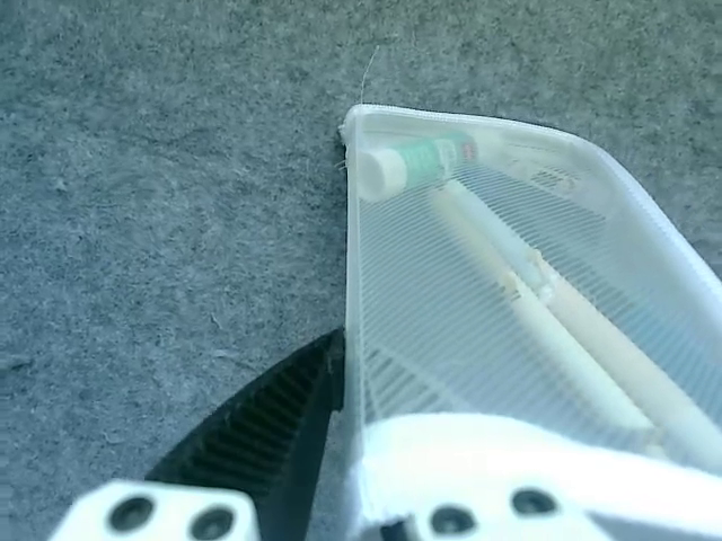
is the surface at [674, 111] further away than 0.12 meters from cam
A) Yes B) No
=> A
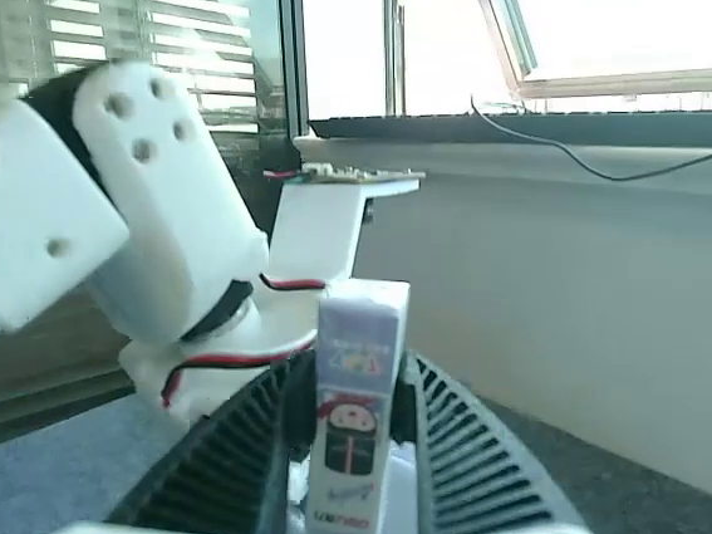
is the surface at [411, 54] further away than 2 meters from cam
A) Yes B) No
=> B
